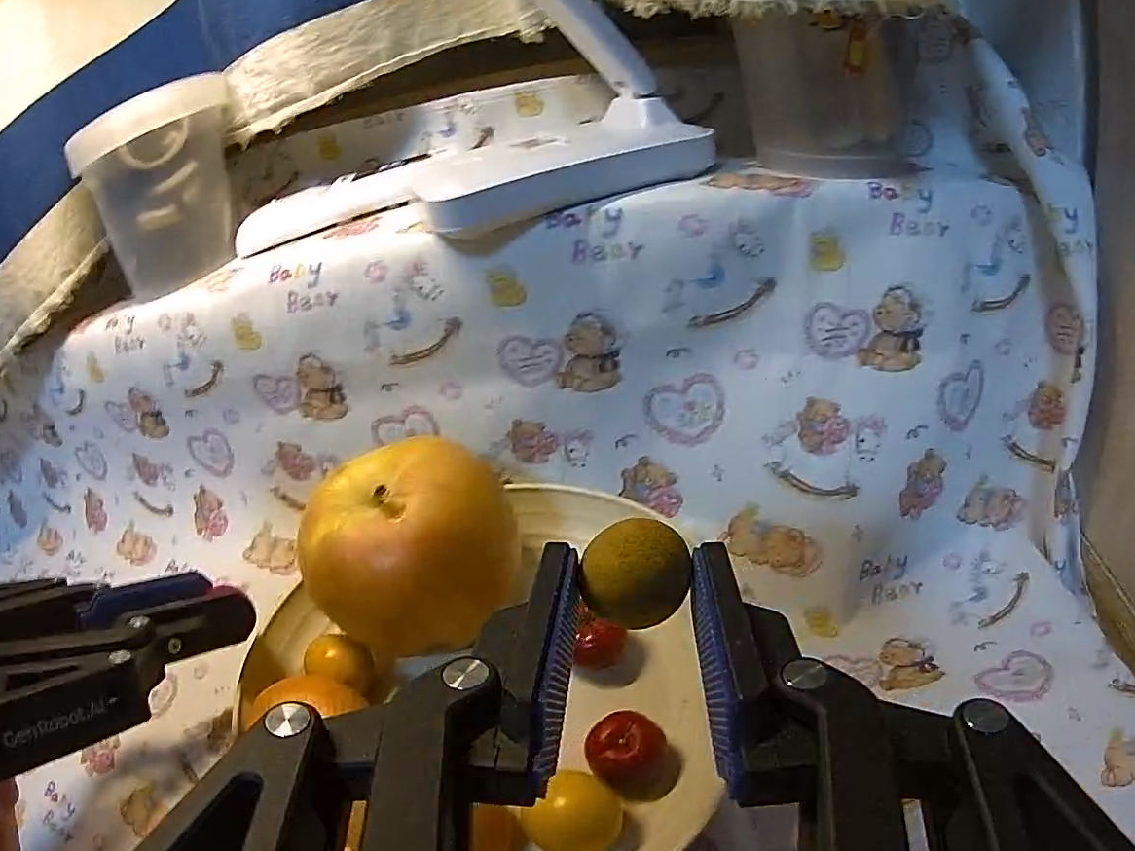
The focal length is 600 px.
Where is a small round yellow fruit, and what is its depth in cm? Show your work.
Pixel: (637, 568)
Edge pixels: (635, 518), (638, 628)
Size in pixels = √((638 − 635)² + (628 − 518)²) = 110 px
Physical size ≈ 2.3 cm
Depth = focal length × physical size / size in pixels = 600 × 2.3 / 110 = 12.5 cm
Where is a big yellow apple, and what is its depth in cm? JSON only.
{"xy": [410, 546], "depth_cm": 17.7}
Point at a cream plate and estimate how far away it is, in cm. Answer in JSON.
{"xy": [653, 678], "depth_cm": 20.2}
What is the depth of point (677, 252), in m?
0.232
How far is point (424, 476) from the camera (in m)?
0.193
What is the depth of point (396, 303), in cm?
23.7
